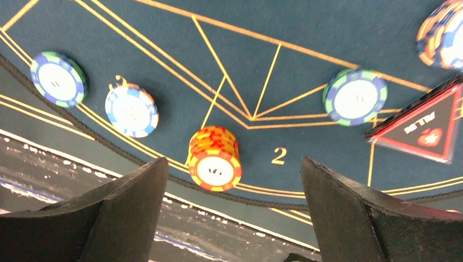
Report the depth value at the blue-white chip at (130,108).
about 175 mm
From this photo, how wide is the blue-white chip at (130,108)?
about 41 mm
